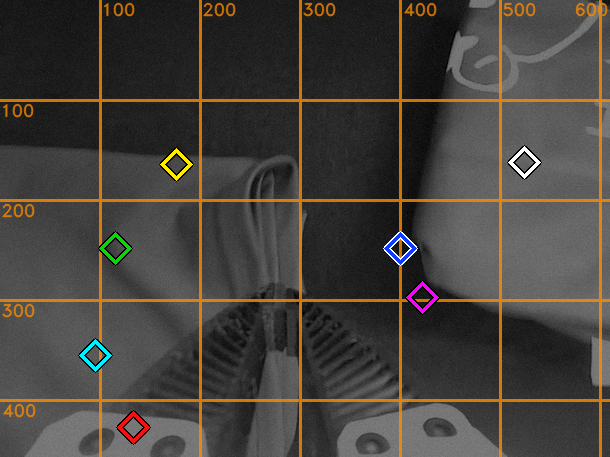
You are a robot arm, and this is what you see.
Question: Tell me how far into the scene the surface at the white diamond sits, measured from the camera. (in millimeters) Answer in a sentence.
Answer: It's 179 mm away.

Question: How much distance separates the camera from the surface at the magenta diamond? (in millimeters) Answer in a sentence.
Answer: The surface at the magenta diamond sits about 219 mm away.

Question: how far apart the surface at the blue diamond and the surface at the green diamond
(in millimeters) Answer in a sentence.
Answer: That's roughly 133 mm.

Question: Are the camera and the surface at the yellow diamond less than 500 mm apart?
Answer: yes

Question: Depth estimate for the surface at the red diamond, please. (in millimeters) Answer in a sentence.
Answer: I'd say 60 mm.

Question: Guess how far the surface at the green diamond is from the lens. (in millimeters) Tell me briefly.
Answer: Depth: 164 mm.

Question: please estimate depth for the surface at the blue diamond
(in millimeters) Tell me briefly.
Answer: 221 mm.

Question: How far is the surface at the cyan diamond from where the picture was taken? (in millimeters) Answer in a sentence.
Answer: It's 162 mm away.

